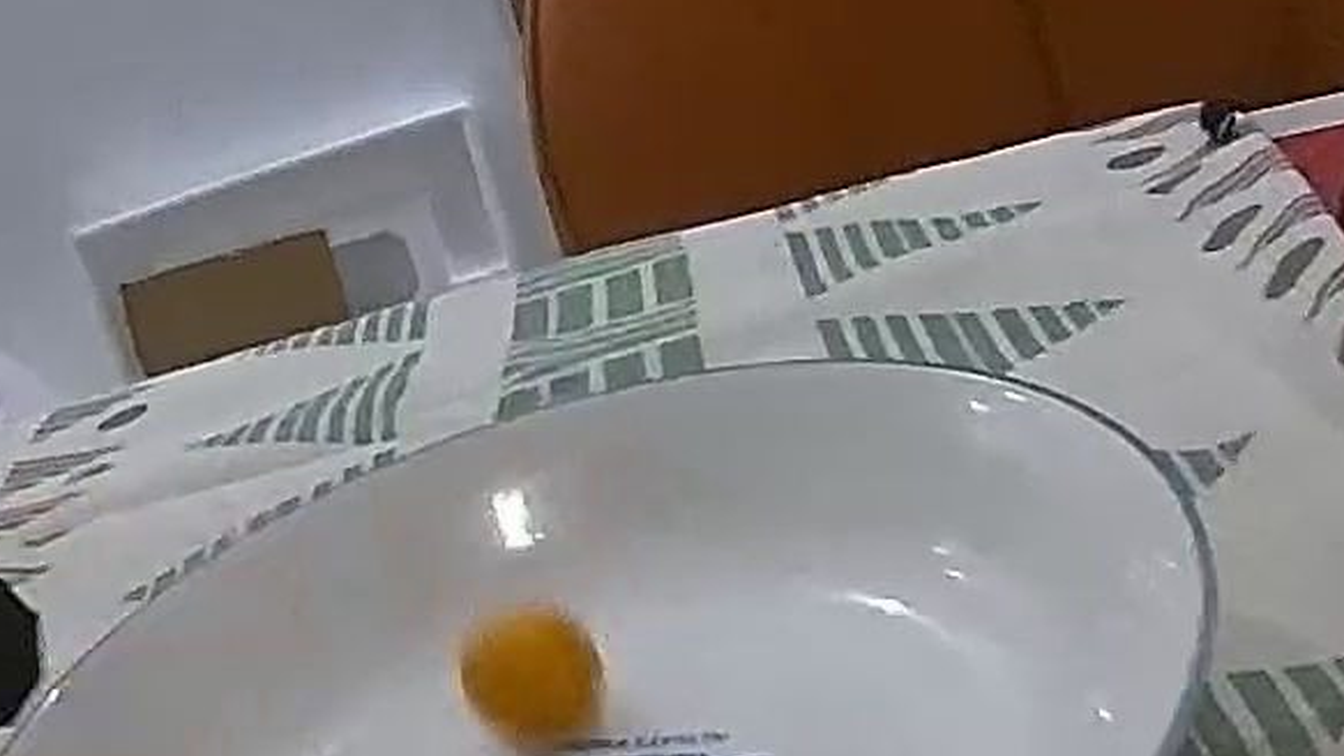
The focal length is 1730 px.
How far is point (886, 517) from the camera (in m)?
0.308
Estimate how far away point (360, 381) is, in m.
0.523
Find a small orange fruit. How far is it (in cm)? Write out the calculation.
Location: (529, 667)
Edges: (508, 608), (555, 750)
Apparent size = sqrt((555 - 508)^2 + (750 - 608)^2) = 150 px
True size ≈ 2.7 cm
Distance from the camera = focal length * true size / apparent size = 1730 * 2.7 / 150 = 31.1 cm
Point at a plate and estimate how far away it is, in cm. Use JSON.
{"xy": [1070, 535], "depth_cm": 27.1}
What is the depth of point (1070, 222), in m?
0.458
